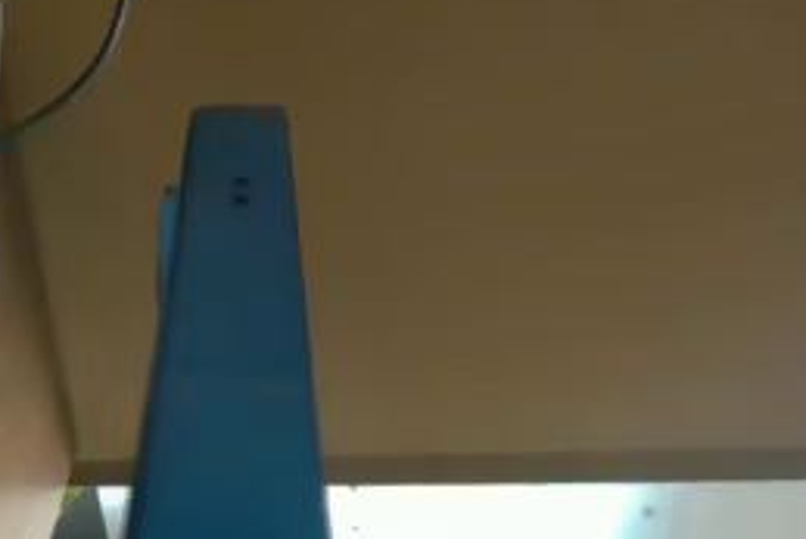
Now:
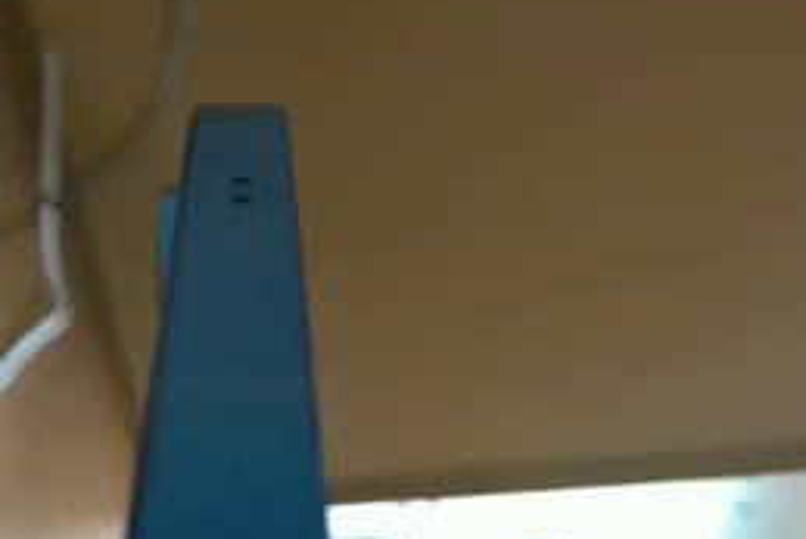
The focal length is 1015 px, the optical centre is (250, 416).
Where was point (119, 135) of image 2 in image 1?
[63, 93]
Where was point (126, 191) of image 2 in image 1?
[66, 151]
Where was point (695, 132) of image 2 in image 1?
[635, 141]
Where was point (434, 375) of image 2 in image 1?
[363, 361]
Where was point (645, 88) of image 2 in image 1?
[591, 94]
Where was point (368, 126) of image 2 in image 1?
[317, 106]
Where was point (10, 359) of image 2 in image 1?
out of view
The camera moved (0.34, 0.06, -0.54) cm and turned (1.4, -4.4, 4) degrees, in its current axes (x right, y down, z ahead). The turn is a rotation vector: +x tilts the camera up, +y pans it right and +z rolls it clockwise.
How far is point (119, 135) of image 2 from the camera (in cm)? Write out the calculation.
Same point in image 1: (63, 93)
Lens distortion: small
With the camera's turn undone = (63, 93) rotated by (-1.4, 4.4, -4) degrees = (123, 135)
Parallax in x = 123 − 119 = 4 px, too small to triangulate
Estimated depth ≈ 85.2 cm
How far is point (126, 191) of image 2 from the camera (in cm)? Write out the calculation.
Same point in image 1: (66, 151)
Lens distortion: small
With the camera's turn undone = (66, 151) rotated by (-1.4, 4.4, -4) degrees = (130, 191)
Parallax in x = 130 − 126 = 4 px, too small to triangulate
Estimated depth ≈ 88.0 cm
